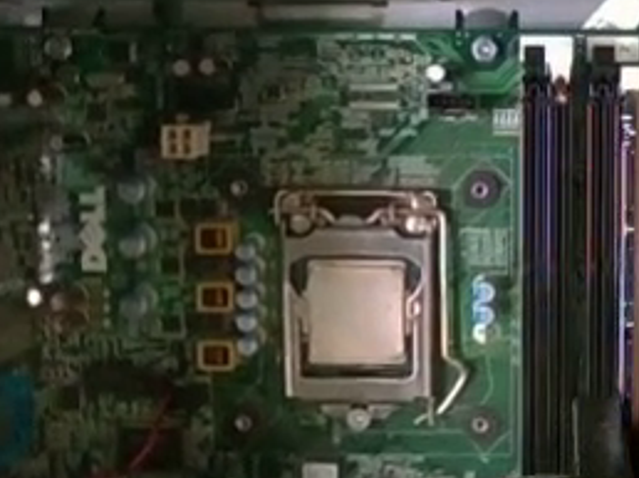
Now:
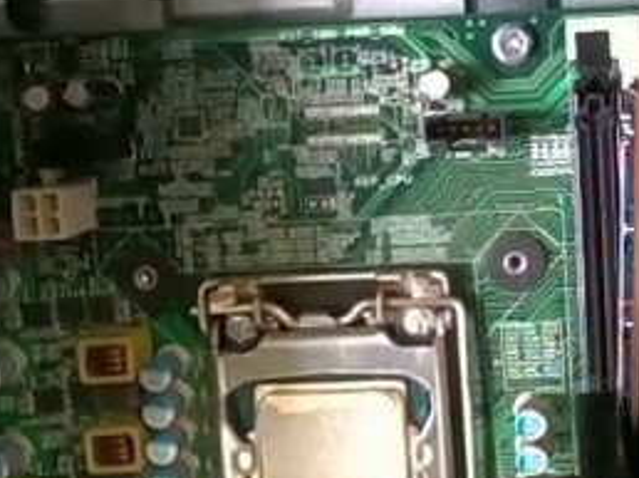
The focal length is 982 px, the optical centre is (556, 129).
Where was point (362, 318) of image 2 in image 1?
[380, 220]
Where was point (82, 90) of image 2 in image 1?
[211, 65]
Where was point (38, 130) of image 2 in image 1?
[173, 88]
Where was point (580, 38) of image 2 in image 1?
[528, 48]
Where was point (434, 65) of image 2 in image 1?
[435, 61]
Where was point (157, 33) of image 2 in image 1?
[253, 29]
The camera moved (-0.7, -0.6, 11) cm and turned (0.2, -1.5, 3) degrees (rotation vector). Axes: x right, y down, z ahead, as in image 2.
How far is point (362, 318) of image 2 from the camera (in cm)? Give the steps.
Match in image 1: (380, 220)
Lens distortion: small
Without the rotation = (380, 220) rotated by (-0.2, 1.5, -3) degrees = (411, 231)
Shift in y = 231 − 318 = -87 px
Pixels from centre = 231 − 129 = 102 px
Depth = (focal length × move down − pixels from centre × move ahead) / shift = (982 × (-0.6) − 102 × 11) / (-87) = (-589.2 − 1122) / (-87) = -1711.2 / (-87) = 19.7 cm
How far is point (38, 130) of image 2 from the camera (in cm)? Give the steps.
Match in image 1: (173, 88)
Lens distortion: small
Without the rotation = (173, 88) rotated by (-0.2, 1.5, -3) degrees = (201, 111)
Shift in x = 201 − 38 = 163 px
Pixels from centre = 201 − 556 = -355 px
Depth = (focal length × move right − pixels from centre × move ahead) / shift = (982 × (-0.7) − (-355) × 11) / 163 = (-687.4 − (-3905)) / 163 = 3217.6 / 163 = 19.7 cm
